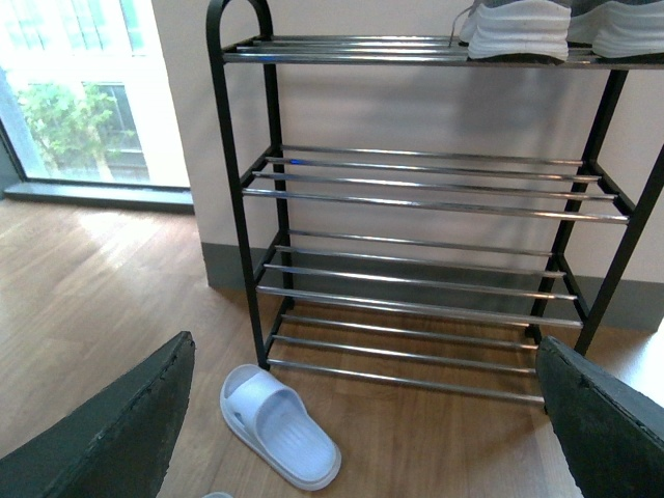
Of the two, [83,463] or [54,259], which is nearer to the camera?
[83,463]

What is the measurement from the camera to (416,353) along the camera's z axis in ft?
2.62

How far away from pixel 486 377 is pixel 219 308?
56.4cm

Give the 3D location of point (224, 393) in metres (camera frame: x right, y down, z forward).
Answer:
(-0.183, 0.237, 0.699)

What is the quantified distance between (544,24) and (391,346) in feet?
1.91

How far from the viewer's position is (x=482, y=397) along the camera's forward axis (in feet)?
2.36

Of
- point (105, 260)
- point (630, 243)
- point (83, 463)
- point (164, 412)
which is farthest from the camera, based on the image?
point (105, 260)

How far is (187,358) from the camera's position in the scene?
92mm

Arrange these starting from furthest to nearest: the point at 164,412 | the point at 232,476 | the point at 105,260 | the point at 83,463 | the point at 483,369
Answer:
1. the point at 105,260
2. the point at 483,369
3. the point at 232,476
4. the point at 164,412
5. the point at 83,463

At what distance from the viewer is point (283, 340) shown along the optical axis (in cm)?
82.1

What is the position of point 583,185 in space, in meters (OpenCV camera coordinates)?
(0.387, -0.106, 0.631)

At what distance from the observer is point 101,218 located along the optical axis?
1.26 meters

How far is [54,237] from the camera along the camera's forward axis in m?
1.18

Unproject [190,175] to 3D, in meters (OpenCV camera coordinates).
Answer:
(-0.293, -0.161, 0.850)

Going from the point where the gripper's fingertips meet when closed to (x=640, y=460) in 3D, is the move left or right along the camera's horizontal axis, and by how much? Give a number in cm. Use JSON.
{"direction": "right", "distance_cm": 4.4}

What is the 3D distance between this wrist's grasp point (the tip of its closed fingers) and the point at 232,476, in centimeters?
61.7

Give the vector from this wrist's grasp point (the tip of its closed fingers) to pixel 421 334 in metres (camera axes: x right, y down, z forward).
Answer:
(0.170, 0.139, 0.725)

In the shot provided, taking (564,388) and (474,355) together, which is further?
(474,355)

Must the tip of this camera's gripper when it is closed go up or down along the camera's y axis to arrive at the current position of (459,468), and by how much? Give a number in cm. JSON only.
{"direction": "down", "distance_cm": 30.0}

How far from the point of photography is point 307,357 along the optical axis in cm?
79.0

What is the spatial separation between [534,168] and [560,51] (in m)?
0.26

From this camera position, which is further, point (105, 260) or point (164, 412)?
point (105, 260)

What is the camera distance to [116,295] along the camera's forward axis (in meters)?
0.96

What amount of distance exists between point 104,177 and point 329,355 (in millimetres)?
1133

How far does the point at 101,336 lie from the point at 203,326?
0.21m

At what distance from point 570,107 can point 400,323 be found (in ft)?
1.62

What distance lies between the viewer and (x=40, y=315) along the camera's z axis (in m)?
0.91
